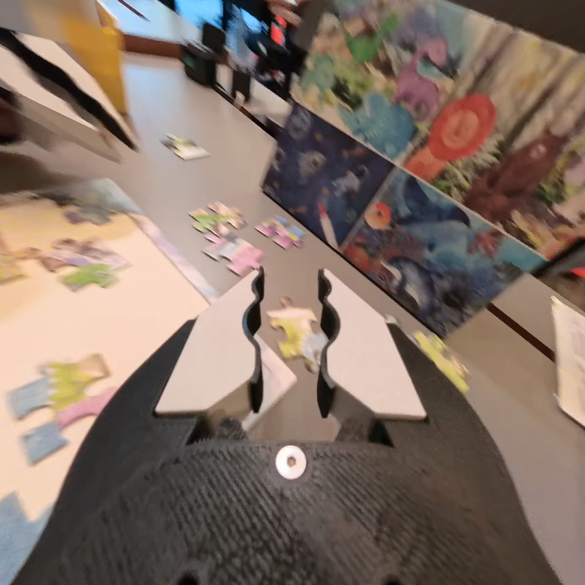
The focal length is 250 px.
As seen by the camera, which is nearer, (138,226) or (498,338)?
(138,226)

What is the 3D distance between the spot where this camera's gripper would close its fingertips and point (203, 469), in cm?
11.6

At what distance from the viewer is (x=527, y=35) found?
181 mm

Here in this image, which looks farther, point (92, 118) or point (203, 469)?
point (92, 118)

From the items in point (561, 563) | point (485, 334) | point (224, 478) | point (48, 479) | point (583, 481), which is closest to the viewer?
point (224, 478)

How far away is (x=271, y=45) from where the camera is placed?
2.12 metres

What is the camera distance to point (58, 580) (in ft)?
0.12

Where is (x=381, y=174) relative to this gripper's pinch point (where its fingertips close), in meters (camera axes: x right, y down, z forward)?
(0.094, -0.110, 0.106)

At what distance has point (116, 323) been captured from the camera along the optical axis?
186 mm

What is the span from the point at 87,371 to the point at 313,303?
18.5 cm

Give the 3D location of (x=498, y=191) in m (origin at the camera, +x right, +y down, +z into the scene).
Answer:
(0.178, -0.087, 0.211)

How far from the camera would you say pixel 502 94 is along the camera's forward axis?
0.640ft

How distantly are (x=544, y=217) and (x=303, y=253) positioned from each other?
0.21 metres

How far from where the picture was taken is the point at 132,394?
2.63 inches

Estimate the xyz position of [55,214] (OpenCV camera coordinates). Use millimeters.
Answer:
(-222, -73, 231)

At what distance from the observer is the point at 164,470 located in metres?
0.05

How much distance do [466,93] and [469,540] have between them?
292mm

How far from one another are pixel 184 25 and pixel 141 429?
1073mm

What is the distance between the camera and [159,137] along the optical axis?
1.189 ft

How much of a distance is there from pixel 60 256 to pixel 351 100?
312 mm

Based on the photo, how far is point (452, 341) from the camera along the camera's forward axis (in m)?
0.27

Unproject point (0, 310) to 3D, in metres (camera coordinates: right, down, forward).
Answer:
(-0.202, 0.012, 0.170)

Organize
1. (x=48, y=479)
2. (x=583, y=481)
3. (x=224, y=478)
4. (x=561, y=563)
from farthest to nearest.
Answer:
(x=583, y=481) → (x=561, y=563) → (x=48, y=479) → (x=224, y=478)

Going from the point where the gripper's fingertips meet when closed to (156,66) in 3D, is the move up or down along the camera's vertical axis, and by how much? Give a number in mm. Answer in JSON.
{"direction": "up", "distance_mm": 469}

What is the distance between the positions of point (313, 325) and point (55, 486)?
7.56 inches

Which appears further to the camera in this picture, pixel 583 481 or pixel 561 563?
pixel 583 481

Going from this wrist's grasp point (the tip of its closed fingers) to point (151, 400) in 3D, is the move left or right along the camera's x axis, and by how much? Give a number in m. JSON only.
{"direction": "left", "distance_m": 0.037}
